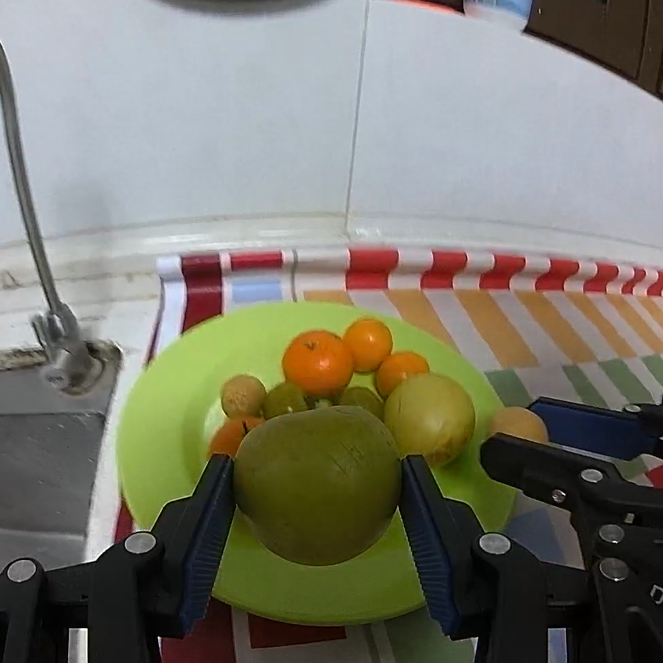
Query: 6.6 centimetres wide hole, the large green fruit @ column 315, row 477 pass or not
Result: yes
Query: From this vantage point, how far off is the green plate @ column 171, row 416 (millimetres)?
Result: Close to 215 millimetres.
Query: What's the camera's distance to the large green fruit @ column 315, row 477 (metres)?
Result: Roughly 0.09 metres from the viewpoint.
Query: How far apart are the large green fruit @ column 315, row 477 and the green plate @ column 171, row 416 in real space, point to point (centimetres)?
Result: 14 centimetres
